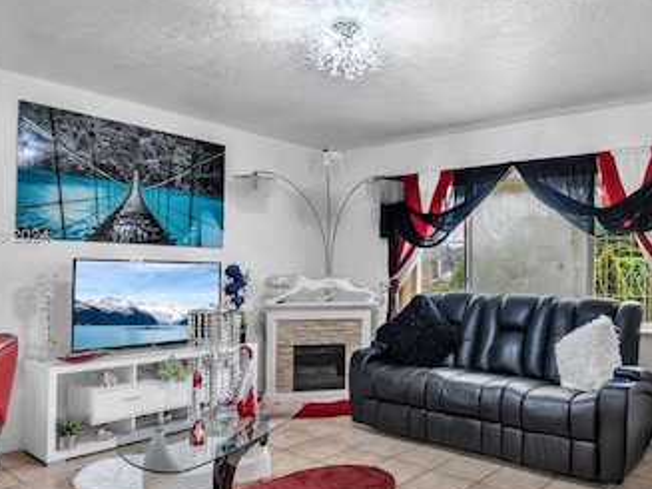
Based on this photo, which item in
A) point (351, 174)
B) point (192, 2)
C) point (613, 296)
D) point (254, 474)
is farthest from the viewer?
point (351, 174)

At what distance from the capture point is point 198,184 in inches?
199

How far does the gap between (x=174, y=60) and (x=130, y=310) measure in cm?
180

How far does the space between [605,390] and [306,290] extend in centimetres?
291

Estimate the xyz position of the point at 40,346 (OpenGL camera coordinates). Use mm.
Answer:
(-1825, -672, -4140)

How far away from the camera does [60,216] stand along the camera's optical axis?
4310mm

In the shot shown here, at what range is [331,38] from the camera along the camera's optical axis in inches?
110

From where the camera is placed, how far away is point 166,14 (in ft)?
9.79

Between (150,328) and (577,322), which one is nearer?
(577,322)

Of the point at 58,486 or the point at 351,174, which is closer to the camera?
the point at 58,486

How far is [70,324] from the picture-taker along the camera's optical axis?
4314 millimetres

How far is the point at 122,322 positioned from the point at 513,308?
9.27 feet

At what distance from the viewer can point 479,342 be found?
4.10 meters

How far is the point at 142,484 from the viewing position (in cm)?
320

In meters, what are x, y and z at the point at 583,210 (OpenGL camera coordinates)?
(2.01, 0.26, -4.04)

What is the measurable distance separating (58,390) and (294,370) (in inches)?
68.8

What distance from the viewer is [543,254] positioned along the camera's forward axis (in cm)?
445

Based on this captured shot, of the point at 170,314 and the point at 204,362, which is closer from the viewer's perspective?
the point at 204,362

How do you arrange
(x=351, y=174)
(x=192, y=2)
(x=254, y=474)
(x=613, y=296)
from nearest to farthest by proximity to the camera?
(x=192, y=2)
(x=254, y=474)
(x=613, y=296)
(x=351, y=174)

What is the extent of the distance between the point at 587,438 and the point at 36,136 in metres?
4.02

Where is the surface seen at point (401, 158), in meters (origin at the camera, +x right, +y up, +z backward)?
(0.78, 0.85, -5.50)

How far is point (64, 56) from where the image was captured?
372 centimetres

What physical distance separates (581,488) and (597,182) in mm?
2238
